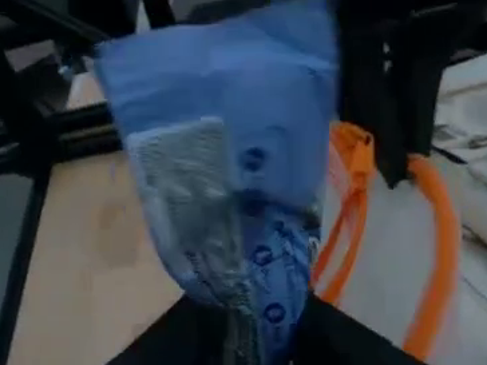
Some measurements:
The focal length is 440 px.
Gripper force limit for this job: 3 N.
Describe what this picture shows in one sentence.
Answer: A blurry blue packet with a pale label is held up in front of a light wooden surface, with orange cord-like pieces and black frame parts around it.
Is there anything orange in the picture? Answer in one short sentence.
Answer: Yes, there is something orange in the picture.
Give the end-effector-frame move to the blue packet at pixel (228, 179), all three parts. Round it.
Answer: Left 0.01 m, up 0.04 m, back 0.02 m.
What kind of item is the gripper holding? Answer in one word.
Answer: Packet
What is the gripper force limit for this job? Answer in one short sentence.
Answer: The gripper force limit is 3 N.
